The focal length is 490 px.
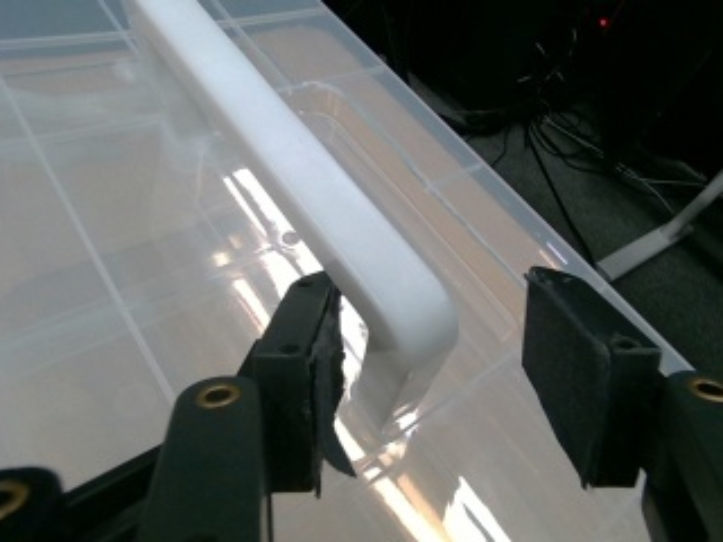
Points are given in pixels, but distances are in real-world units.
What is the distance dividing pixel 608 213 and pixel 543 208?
0.241 m

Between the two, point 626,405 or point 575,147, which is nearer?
point 626,405

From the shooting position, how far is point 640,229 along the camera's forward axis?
150.5cm

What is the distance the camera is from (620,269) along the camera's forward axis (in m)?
1.348

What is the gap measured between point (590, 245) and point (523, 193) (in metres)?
0.256

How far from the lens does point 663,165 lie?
171.8 cm

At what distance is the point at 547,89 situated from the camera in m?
1.670

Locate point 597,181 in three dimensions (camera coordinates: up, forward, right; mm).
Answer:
(302, 1605, 799)

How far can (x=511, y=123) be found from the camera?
64.31 inches

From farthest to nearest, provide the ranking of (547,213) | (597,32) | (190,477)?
(597,32) > (547,213) > (190,477)

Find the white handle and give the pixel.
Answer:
[369, 265]

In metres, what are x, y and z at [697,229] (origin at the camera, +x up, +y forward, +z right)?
(0.141, 1.565, 1.126)

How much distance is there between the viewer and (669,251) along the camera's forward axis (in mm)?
1470

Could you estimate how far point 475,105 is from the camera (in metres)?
1.584

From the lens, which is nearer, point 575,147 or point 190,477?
point 190,477

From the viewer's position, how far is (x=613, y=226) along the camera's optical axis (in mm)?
1484

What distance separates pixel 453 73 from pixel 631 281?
84.9 cm
